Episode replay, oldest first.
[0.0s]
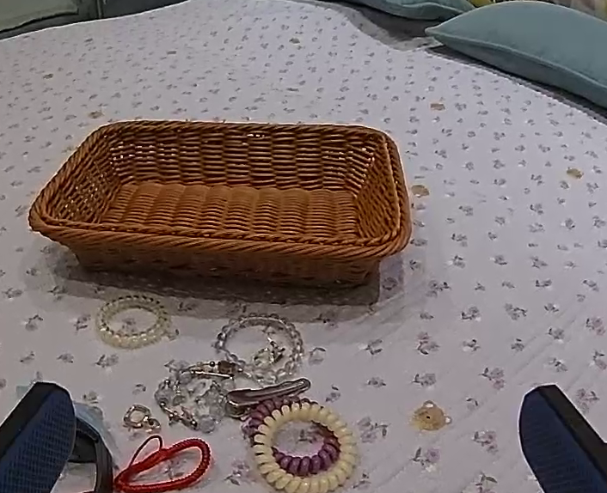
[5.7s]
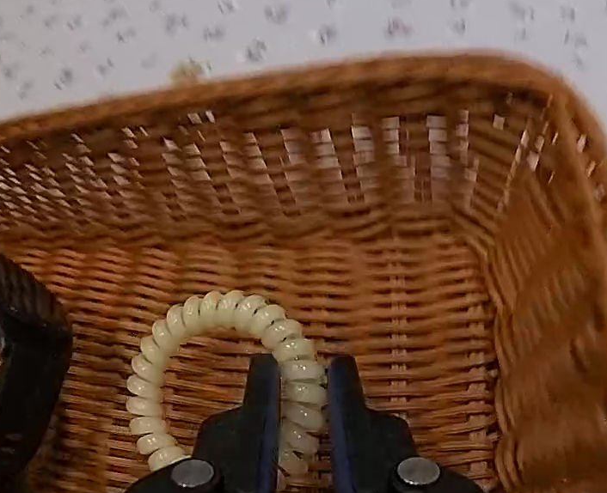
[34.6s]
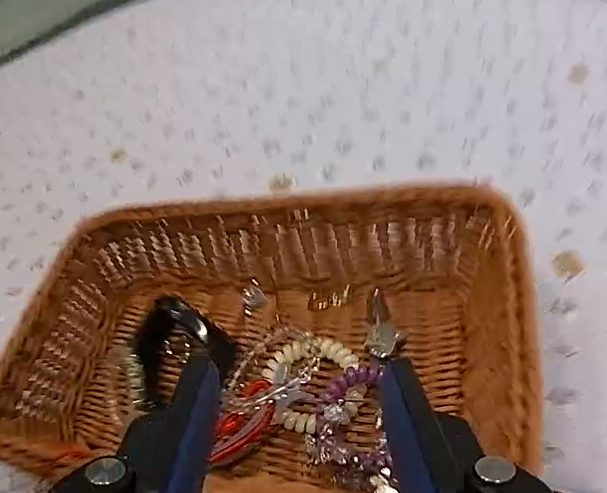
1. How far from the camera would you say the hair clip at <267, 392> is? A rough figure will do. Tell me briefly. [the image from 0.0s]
The depth is 32 cm.
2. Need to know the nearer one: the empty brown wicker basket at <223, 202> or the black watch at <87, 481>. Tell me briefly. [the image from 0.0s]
The black watch, I think.
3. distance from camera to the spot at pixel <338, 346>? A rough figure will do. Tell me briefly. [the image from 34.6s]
Roughly 27 cm from the viewpoint.
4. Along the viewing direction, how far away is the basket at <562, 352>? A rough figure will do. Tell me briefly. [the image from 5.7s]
Somewhere near 12 cm.
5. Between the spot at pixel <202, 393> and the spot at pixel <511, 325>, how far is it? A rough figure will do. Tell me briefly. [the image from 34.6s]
It comes to 16 cm.
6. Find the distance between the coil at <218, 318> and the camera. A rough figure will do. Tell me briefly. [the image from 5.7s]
14 cm, roughly.
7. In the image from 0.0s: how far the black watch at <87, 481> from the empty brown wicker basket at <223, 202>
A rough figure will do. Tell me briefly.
They're about 28 cm apart.
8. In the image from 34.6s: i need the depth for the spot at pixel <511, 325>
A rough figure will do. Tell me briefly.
It's roughly 22 cm from the lens.
